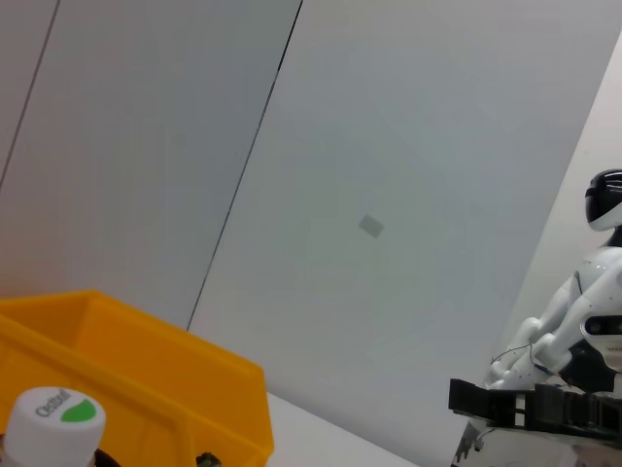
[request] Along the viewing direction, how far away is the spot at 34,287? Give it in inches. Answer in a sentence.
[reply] The depth of the spot at 34,287 is 21.0 in.
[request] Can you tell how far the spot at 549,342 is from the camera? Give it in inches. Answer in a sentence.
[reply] Along the camera's viewing axis, the spot at 549,342 is 73.5 in out.
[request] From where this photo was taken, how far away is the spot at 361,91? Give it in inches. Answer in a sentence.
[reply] The estimated depth of the spot at 361,91 from the camera is 31.9 in.
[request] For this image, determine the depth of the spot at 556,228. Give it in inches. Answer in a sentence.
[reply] The z-distance from the camera to the spot at 556,228 is 96.1 in.
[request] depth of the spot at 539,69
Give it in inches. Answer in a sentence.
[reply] From the viewpoint of this photo, the spot at 539,69 is 29.9 in away.
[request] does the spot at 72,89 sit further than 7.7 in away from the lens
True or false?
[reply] true
